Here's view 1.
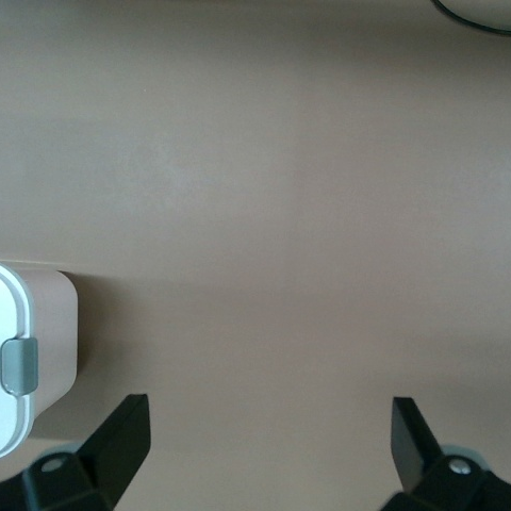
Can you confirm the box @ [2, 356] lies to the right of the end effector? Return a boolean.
False

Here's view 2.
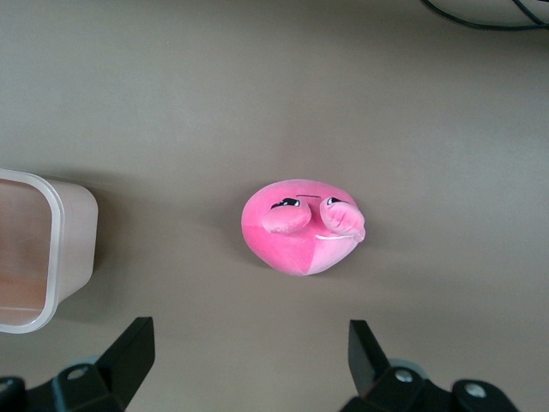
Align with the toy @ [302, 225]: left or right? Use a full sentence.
Relative to my fingers, the toy @ [302, 225] is on my right.

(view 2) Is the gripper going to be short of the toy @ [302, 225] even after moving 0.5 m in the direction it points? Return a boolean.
False

